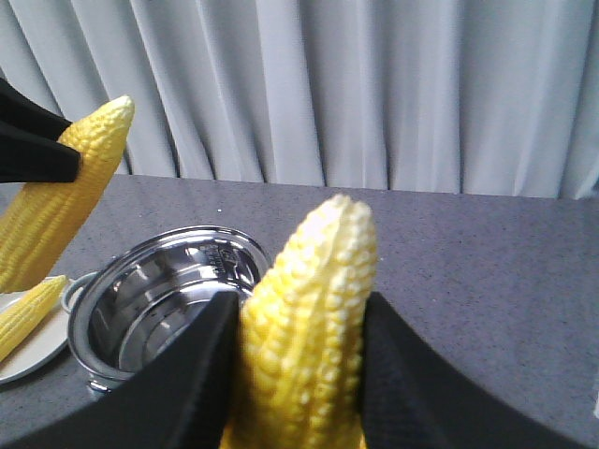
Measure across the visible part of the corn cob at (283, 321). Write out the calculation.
Actual size ≈ 2.9 cm
Edges: (240, 318), (361, 328)
Size in the image = √((361 - 240)² + (328 - 318)²) = 121 px
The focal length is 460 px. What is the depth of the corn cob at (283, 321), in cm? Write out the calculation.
Distance from the camera = focal length × actual size / size in the image = 460 × 2.9 / 121 = 11.0 cm
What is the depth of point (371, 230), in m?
0.111
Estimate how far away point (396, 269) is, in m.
0.668
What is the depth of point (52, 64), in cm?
89.1
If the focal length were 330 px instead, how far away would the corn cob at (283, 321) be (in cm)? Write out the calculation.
Distance from the camera = focal length × actual size / size in the image = 330 × 2.9 / 121 = 7.9 cm
